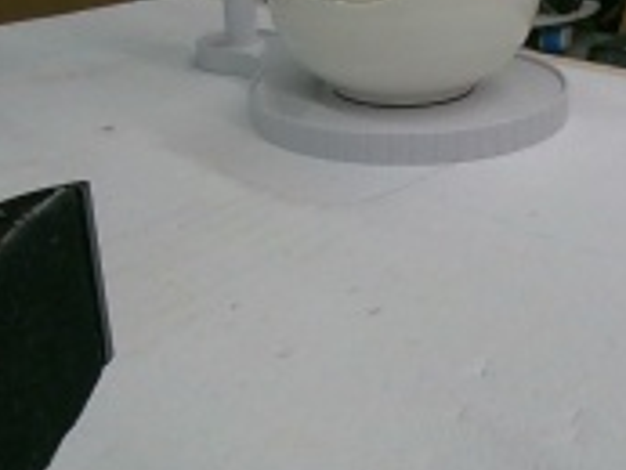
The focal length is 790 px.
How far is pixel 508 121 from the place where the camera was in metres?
0.34

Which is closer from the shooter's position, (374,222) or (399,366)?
(399,366)

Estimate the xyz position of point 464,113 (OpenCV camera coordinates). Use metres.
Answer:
(0.071, -0.056, 0.358)

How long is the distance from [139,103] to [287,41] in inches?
4.43

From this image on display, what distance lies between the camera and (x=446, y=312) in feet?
0.79

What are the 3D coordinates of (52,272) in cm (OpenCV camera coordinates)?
(-2.7, 0.4, 8.6)

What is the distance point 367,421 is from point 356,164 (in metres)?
0.17

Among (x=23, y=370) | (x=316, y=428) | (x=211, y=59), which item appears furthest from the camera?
(x=211, y=59)

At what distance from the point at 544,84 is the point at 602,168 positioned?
3.14 inches

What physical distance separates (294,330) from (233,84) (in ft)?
0.87

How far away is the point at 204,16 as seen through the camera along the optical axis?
65.2 cm

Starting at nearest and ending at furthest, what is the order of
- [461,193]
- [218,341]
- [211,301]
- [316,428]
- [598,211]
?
[316,428], [218,341], [211,301], [598,211], [461,193]

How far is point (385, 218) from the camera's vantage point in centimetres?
29.8

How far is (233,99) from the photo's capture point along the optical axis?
1.445ft

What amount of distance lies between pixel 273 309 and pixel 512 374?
0.08m

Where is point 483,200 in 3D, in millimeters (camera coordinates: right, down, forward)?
(68, -14, 308)

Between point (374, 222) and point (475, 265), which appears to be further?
point (374, 222)

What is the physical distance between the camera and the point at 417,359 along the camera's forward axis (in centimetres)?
22.0

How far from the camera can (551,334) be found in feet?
0.74

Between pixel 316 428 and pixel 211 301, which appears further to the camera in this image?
pixel 211 301

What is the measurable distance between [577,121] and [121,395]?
266mm

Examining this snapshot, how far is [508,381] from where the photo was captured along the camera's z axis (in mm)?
209

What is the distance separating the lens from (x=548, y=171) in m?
0.33
